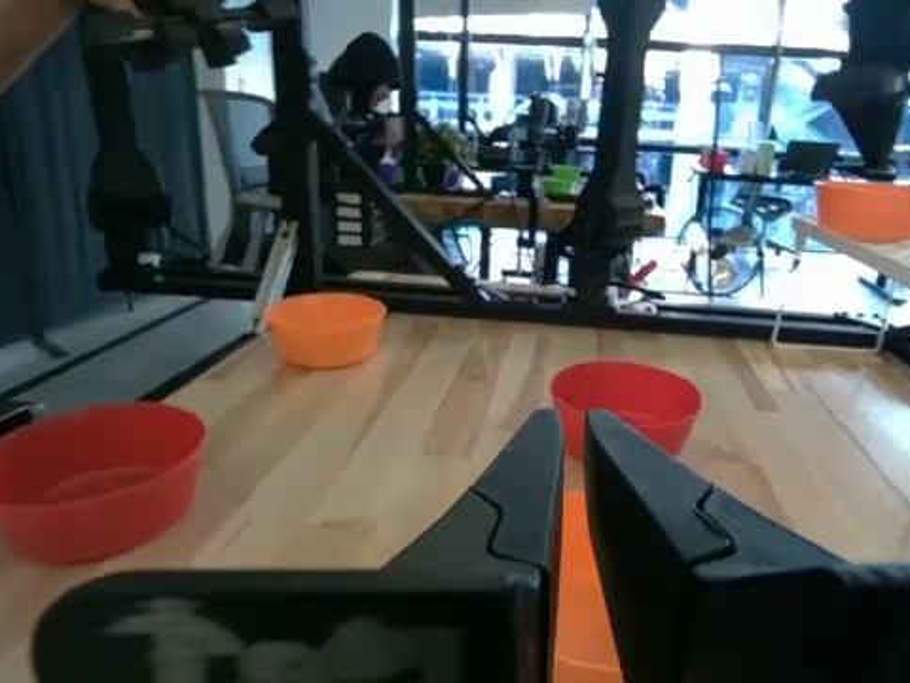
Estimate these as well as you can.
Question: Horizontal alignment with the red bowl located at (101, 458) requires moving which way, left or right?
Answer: left

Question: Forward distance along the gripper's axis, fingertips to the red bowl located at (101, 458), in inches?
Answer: 10.1in

